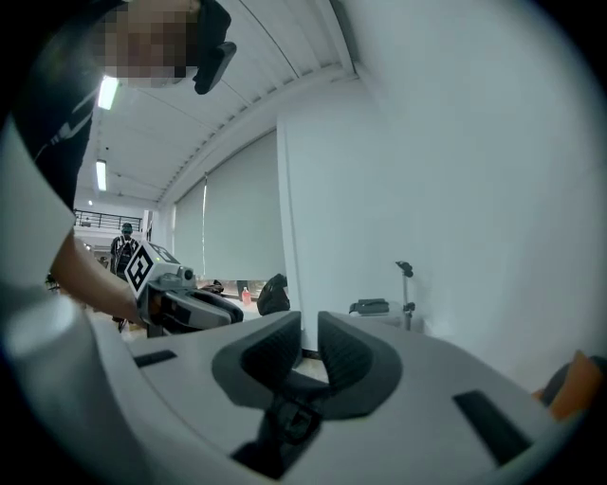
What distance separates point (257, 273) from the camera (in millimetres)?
1528

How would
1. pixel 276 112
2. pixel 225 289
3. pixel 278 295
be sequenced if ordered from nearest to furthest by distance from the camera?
pixel 278 295, pixel 276 112, pixel 225 289

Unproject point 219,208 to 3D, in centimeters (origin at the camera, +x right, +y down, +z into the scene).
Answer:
(-131.1, -48.0, 189.2)

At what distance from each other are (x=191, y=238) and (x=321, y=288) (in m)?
2.643

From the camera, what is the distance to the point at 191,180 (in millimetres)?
2257

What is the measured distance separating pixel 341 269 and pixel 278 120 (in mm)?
1678

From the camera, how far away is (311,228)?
1074 millimetres

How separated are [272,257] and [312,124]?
1360 millimetres

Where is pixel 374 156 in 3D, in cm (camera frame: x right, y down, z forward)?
(47.5, -61.5, 90.2)

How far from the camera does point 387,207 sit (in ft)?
2.822

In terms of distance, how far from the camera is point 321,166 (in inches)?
41.95

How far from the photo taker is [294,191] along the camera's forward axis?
115.3cm

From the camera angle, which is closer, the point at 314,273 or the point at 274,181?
the point at 314,273

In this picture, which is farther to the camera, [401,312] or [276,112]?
[276,112]

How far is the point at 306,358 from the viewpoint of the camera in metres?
1.014

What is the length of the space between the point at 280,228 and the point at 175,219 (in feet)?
10.555

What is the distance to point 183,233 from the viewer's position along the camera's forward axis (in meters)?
2.442

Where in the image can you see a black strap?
(295, 418)
